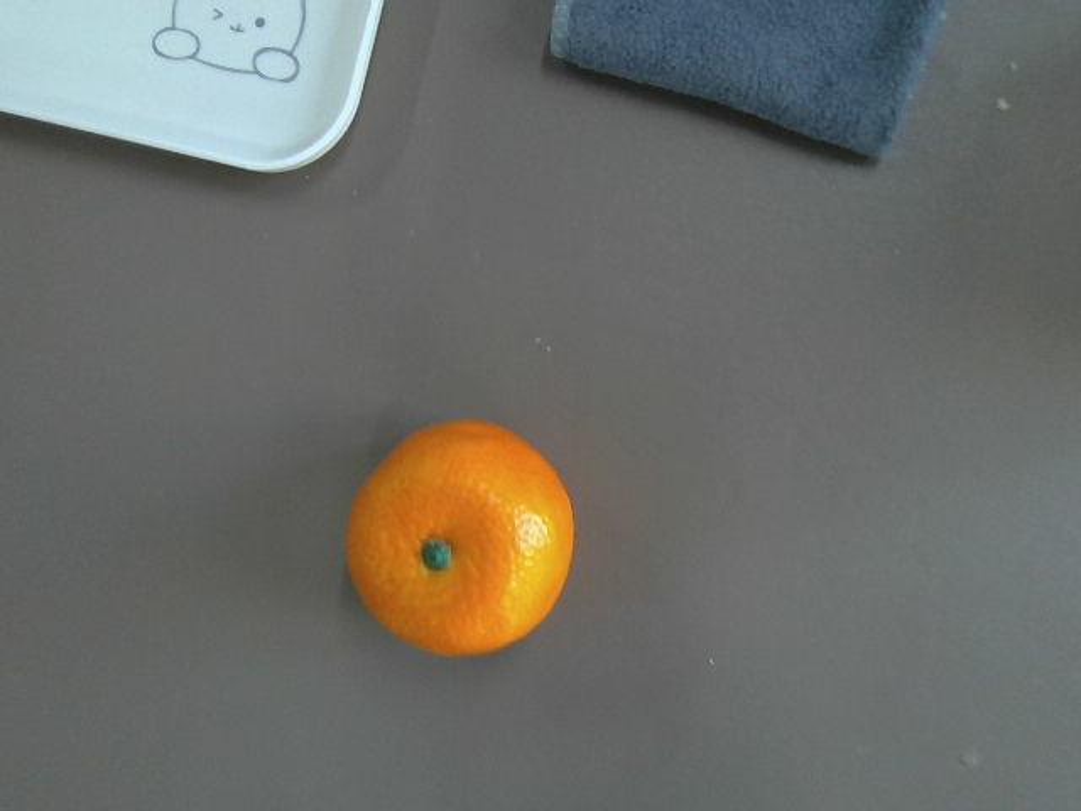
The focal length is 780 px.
In camera coordinates, the plate has a depth of 29.4 cm.
The orange lies at roughly 23.2 cm from the camera.
Width-wise, the orange comes in at 7.2 cm.
